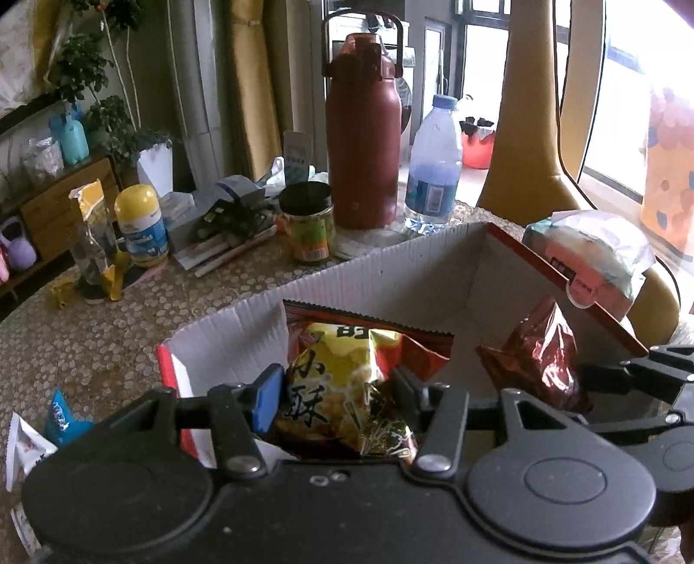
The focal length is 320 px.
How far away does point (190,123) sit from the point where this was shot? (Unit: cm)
Estimated at 128.7 cm.
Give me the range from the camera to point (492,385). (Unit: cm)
Its depth is about 25.8 cm.
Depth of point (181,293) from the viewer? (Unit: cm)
Approximately 36.1 cm.
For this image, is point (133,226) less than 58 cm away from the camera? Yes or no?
Yes
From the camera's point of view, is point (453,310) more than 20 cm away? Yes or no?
Yes
